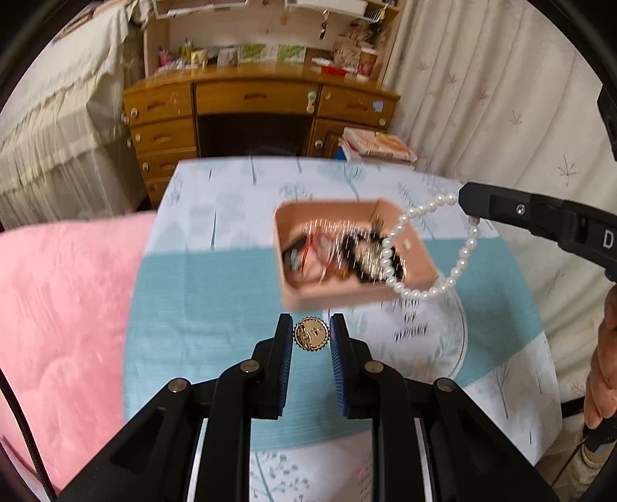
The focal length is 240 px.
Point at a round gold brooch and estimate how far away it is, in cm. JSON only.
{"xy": [311, 333], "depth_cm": 12.2}
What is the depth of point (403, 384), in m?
0.066
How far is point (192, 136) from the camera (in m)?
0.831
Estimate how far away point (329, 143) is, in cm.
96.1
